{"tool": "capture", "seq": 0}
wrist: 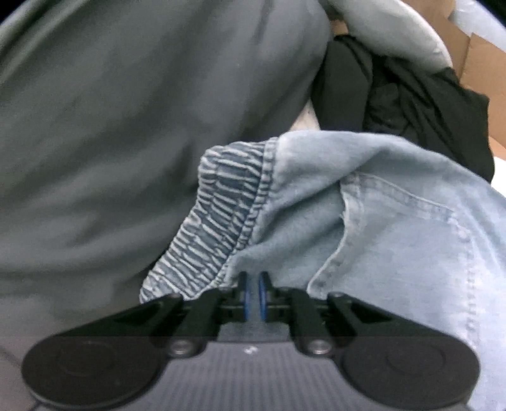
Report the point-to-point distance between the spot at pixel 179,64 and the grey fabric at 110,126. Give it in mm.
62
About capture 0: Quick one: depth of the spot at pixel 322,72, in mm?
207
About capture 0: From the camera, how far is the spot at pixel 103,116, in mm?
107
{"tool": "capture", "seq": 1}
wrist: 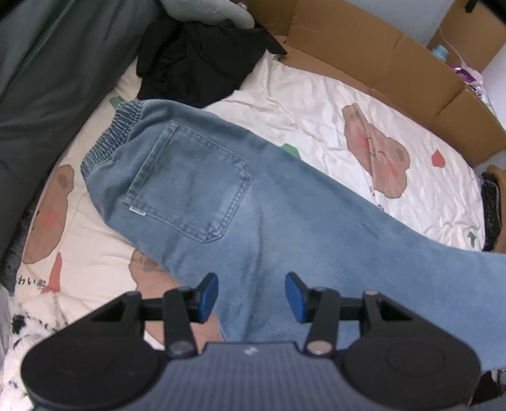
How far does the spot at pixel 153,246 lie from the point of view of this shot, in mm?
290
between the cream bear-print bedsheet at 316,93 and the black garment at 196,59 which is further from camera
cream bear-print bedsheet
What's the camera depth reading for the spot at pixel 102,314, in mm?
70
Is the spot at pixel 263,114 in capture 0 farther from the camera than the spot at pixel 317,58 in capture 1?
no
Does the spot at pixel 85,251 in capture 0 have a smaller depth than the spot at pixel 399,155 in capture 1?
yes
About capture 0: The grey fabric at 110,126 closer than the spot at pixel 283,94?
yes
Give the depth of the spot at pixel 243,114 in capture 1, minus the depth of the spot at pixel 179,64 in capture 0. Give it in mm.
284
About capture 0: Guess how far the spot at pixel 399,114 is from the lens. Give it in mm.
201
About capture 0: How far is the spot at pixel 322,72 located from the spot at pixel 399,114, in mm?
97
